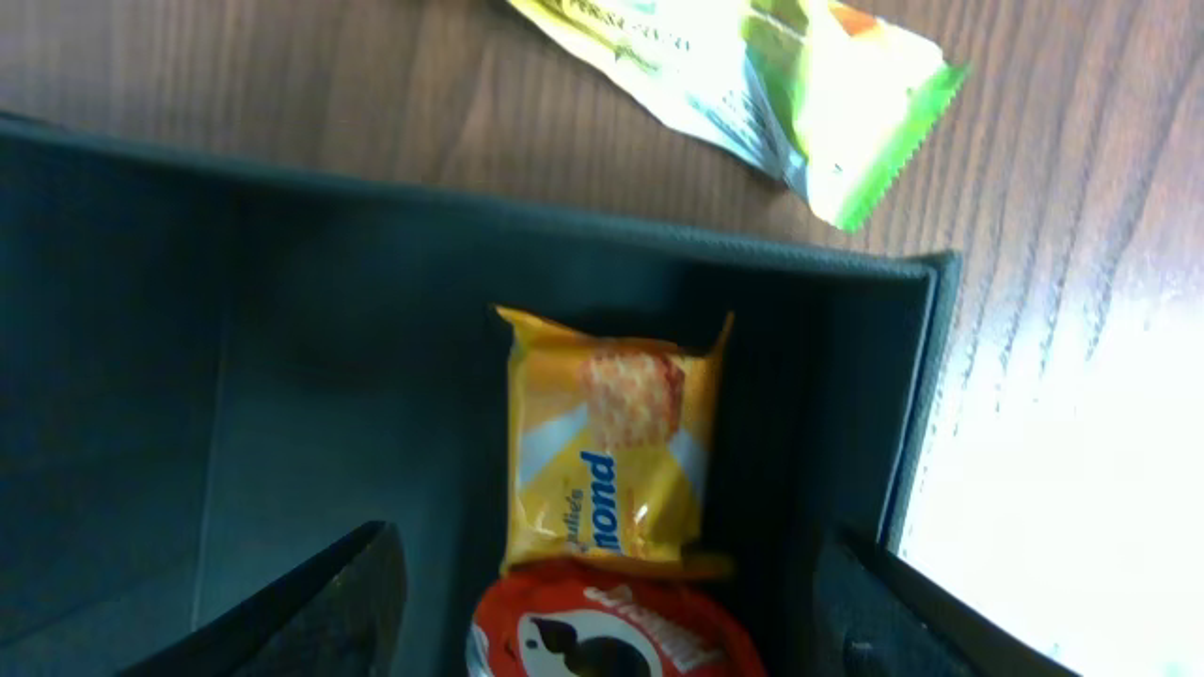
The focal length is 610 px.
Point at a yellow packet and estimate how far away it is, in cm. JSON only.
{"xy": [612, 395], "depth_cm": 14.9}
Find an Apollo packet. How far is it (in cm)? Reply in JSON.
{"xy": [796, 81], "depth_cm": 13.8}
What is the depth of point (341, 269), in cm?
18.6
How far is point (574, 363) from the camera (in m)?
0.151
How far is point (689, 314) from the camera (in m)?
0.170
